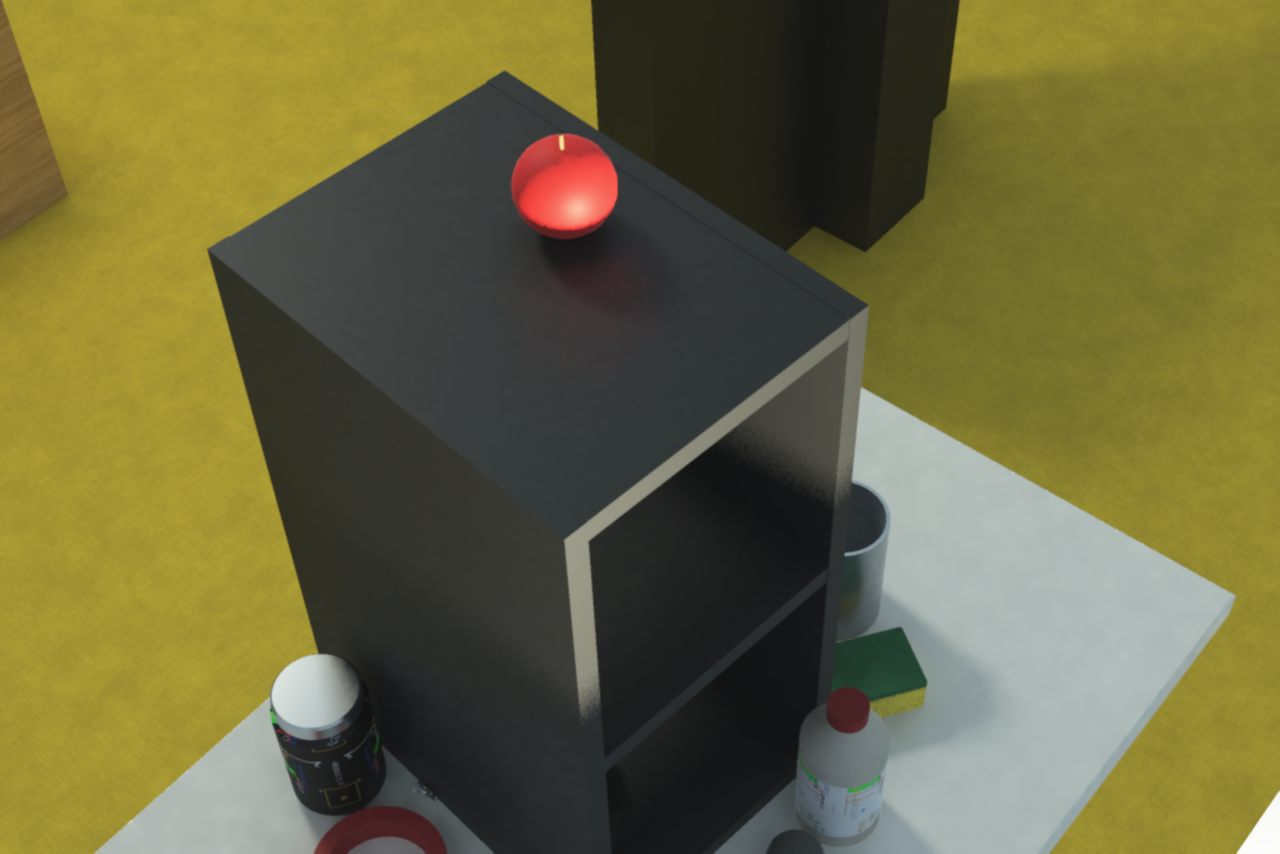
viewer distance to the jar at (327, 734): 130 cm
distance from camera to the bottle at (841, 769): 128 cm
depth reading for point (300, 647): 231 cm
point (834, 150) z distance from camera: 267 cm
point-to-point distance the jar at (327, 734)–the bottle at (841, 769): 36 cm
